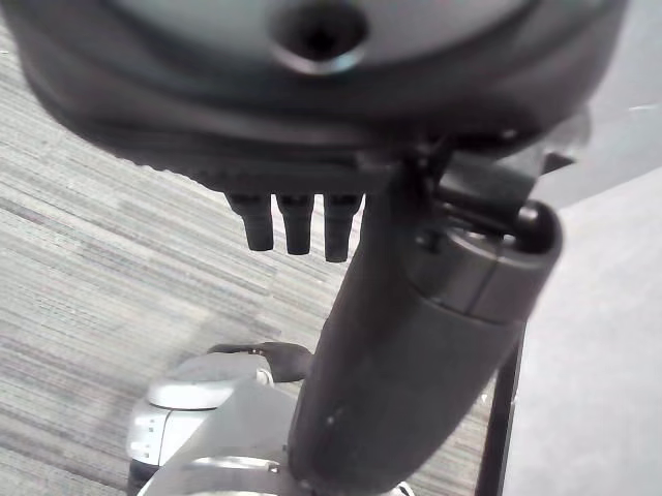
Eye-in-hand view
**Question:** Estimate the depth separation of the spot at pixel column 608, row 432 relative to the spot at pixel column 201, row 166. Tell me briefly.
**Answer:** The gap is 17.2 in.

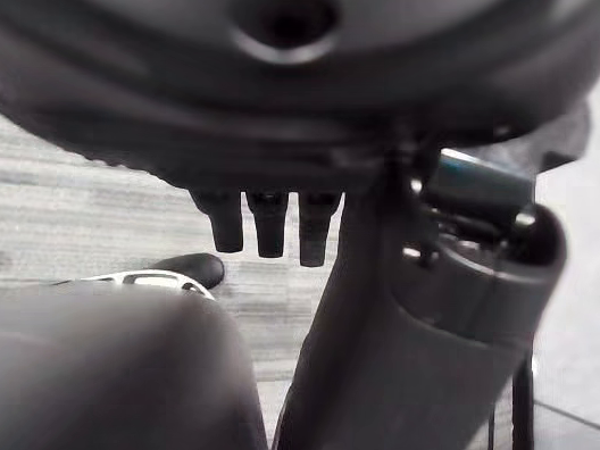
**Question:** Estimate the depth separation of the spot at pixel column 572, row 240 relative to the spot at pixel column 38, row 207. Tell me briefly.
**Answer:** The gap is 5.4 in.

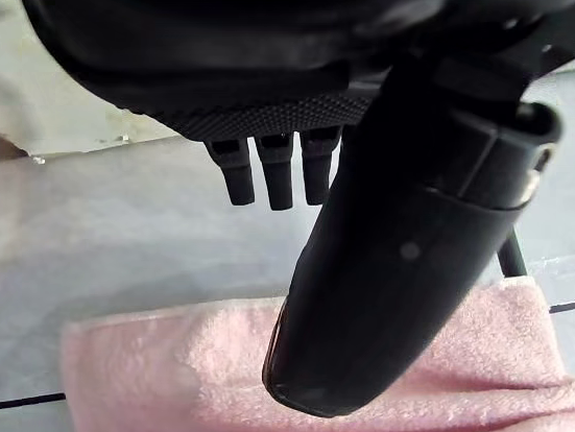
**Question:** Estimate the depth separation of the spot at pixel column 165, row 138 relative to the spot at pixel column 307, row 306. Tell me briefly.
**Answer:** The gap is 10.1 in.

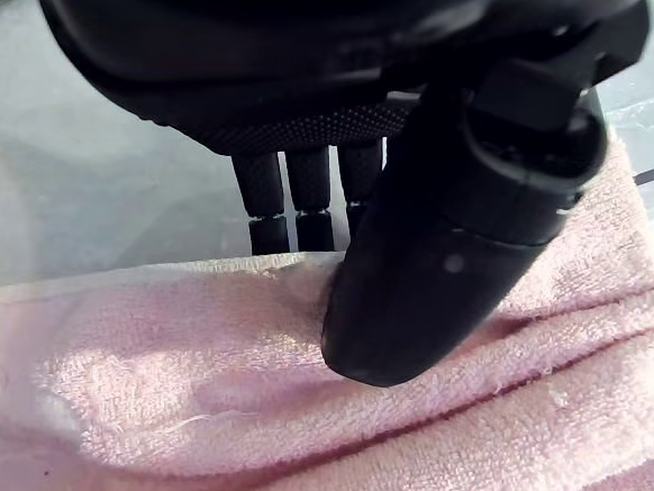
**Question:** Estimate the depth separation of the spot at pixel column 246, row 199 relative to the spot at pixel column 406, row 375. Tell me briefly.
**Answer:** The gap is 2.4 in.

